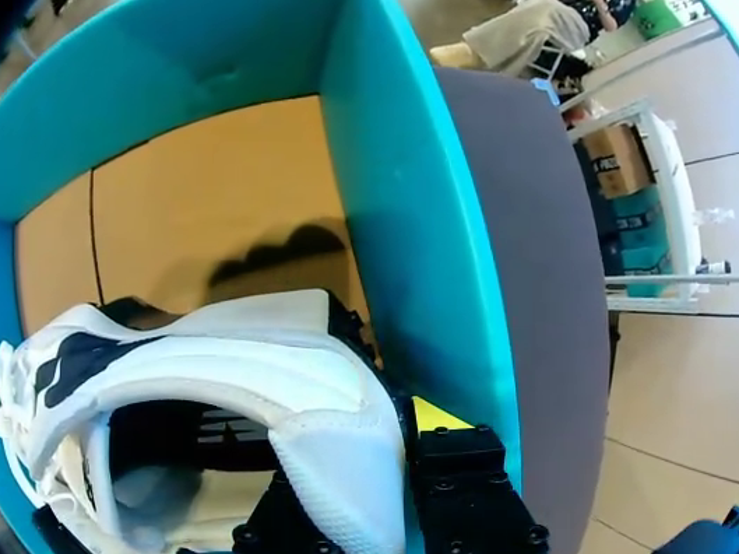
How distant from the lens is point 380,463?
68 mm

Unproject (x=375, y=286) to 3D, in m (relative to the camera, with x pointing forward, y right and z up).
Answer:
(0.184, 0.003, -0.006)

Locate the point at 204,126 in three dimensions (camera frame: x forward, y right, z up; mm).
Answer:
(183, -131, 118)

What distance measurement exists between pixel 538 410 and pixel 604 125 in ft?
3.87

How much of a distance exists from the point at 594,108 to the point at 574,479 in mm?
1516

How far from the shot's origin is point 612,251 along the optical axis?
93.8cm

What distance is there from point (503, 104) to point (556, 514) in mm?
588

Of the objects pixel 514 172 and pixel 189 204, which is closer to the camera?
pixel 189 204

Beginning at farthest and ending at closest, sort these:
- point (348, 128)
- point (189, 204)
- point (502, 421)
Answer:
point (189, 204) → point (348, 128) → point (502, 421)

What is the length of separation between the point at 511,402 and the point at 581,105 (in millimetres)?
1527

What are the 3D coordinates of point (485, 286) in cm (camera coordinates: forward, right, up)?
(8.4, 3.5, -0.3)

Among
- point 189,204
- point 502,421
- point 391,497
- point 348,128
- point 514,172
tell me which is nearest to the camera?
point 391,497

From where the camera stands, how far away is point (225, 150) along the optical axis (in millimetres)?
188

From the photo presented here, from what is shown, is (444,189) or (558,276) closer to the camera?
(444,189)

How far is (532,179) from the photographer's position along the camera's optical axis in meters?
0.27

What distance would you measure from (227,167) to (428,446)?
212mm

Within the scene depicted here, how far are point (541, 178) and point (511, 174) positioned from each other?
4.7 cm

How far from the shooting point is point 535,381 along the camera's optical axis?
25.9cm

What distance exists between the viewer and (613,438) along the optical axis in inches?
44.44

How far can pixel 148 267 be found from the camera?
172 millimetres

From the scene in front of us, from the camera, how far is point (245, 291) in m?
0.19

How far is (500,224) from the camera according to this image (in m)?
0.25

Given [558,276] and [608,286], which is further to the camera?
[608,286]
